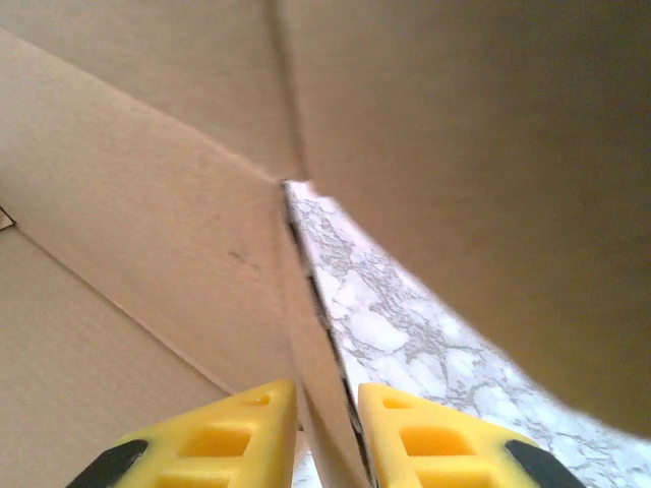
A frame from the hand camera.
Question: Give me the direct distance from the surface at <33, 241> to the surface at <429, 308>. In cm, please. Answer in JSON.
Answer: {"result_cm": 29.4}

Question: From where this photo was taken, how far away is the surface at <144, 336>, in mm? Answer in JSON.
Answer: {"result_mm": 252}

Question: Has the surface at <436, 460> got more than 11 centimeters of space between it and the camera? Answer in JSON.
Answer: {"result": false}

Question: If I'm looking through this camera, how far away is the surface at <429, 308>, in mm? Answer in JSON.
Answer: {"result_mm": 275}

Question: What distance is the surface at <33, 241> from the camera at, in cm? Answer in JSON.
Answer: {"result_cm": 29.6}

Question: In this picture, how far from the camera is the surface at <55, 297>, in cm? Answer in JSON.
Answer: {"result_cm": 26.8}

